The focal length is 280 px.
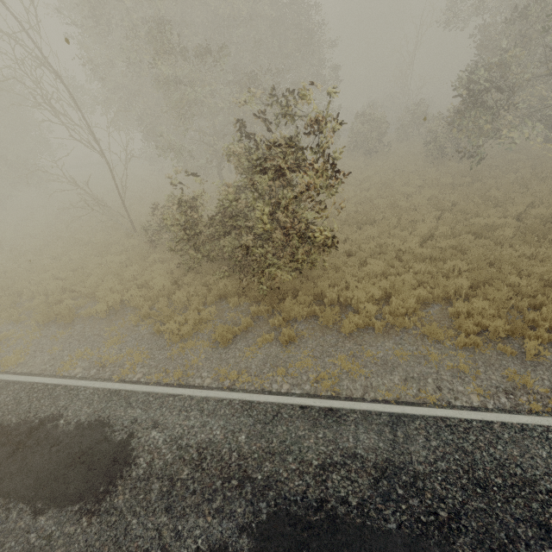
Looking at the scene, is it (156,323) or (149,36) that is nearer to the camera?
(156,323)

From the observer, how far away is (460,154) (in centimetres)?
1905

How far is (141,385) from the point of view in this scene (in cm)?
695

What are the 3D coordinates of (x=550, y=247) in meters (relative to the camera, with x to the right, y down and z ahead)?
(9.50, -0.97, 9.55)

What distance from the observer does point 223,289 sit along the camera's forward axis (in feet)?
32.3

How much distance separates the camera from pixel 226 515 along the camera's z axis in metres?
4.48

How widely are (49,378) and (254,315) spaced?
587cm

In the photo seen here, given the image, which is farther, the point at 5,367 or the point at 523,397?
the point at 5,367

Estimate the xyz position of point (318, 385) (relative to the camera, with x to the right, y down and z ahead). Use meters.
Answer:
(0.99, 2.52, 6.37)

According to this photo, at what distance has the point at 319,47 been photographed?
20734 mm

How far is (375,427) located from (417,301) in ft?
14.1

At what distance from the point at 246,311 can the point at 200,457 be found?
174 inches

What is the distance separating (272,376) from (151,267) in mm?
7759

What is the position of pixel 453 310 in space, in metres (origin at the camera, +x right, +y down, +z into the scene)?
(4.90, 0.97, 7.63)

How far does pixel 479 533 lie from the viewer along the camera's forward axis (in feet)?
12.9

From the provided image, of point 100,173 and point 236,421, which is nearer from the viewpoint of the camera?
point 236,421

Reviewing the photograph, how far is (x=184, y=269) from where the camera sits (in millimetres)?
11188

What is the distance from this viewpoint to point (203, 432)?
18.7 feet

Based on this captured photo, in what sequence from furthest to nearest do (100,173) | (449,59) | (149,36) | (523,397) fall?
(449,59) → (100,173) → (149,36) → (523,397)

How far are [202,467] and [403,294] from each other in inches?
264

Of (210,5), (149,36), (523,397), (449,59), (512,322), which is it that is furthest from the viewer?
(449,59)
